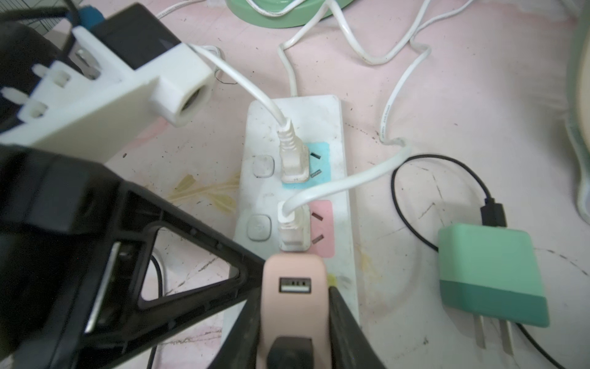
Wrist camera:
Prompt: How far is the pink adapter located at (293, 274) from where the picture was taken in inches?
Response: Judging by eye, the pink adapter located at (293, 274) is 3.3 in from the camera.

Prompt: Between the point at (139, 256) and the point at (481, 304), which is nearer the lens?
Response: The point at (481, 304) and the point at (139, 256) differ in depth, and the closer of them is the point at (139, 256).

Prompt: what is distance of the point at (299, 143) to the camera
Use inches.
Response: The z-distance from the camera to the point at (299, 143) is 5.3 in.

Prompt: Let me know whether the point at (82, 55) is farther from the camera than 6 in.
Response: Nope

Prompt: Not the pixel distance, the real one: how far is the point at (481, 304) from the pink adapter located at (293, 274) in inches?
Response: The point at (481, 304) and the pink adapter located at (293, 274) sit about 4.3 in from each other.

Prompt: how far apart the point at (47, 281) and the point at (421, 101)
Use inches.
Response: The distance of the point at (47, 281) from the point at (421, 101) is about 9.9 in.

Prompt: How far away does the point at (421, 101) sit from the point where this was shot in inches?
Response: The distance from the camera to the point at (421, 101) comes out to 7.4 in.

